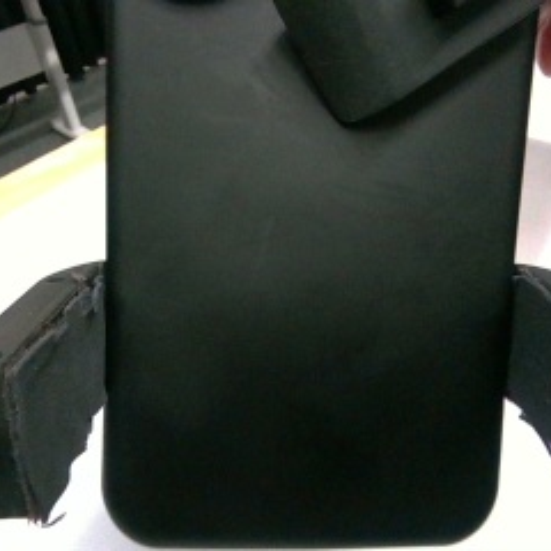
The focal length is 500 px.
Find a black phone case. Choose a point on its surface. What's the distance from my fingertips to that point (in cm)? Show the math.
Where the fingertips would meet: at (305, 305), depth ≈ 11.2 cm
Black phone case: at (311, 235), depth ≈ 8.7 cm
Forward = object depth − fingertip depth = 8.7 − 11.2 = -2.5 cm
Right of the fingertips ≈ -0.1 cm
Down from the fingertips ≈ -1.4 cm
Distance = √(forward² + right² + down²) = √((-2.5)² + (-0.1)² + (-1.4)²) = 2.9 cm
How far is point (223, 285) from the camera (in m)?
0.088
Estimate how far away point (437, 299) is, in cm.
8.8
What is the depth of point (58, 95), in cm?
168.4
